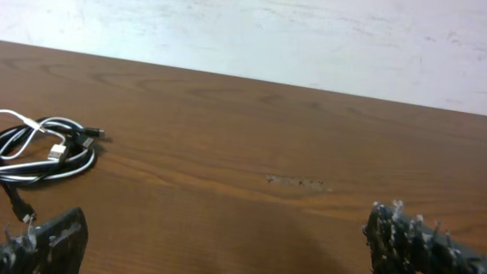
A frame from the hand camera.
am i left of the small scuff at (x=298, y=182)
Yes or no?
yes

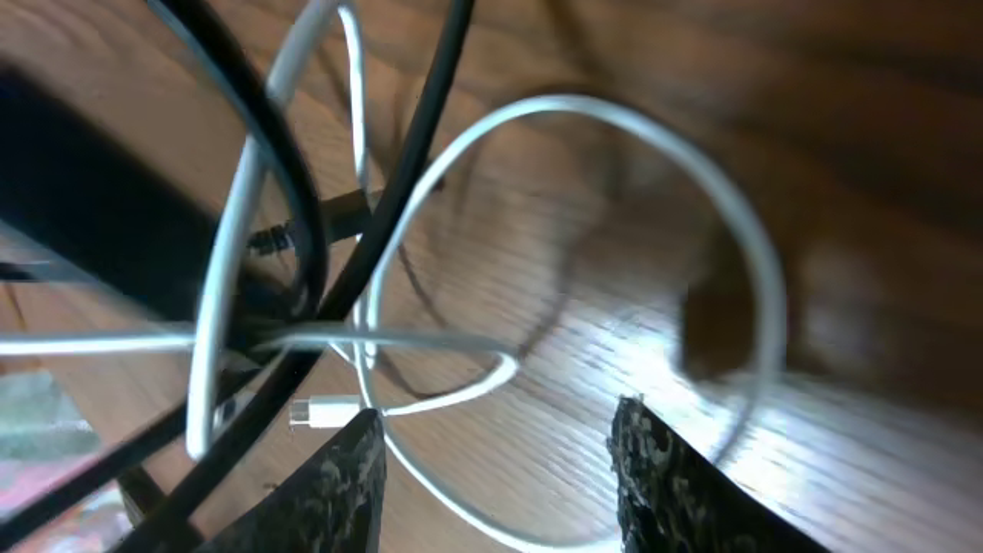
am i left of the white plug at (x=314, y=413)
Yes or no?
no

